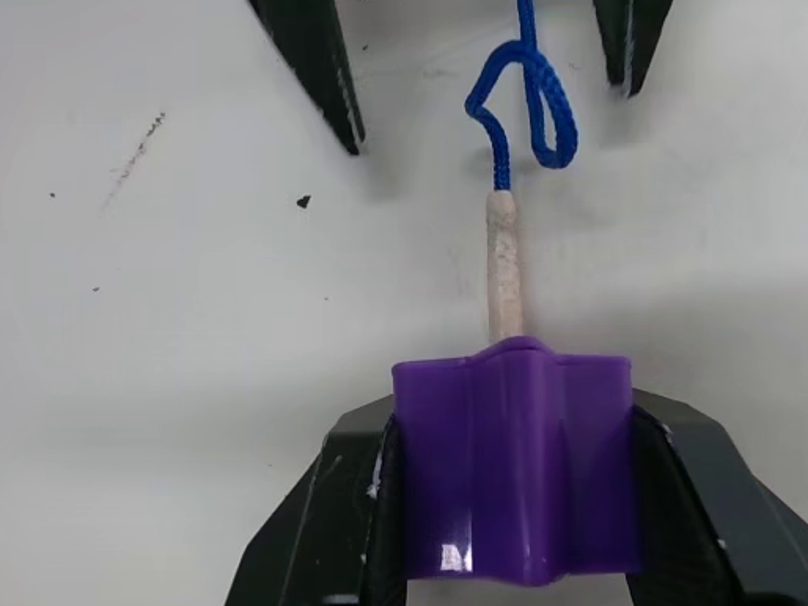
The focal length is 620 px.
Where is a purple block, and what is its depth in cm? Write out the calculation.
Position in the image: (516, 427)
Edge pixels: (510, 340), (522, 583)
Size in the image = sqrt((522 - 510)^2 + (583 - 340)^2) = 243 px
Actual size ≈ 2.9 cm
Depth = focal length * actual size / size in the image = 620 * 2.9 / 243 = 7.4 cm
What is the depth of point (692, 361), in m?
0.102
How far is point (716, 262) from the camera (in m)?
0.105
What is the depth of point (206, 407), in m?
0.105
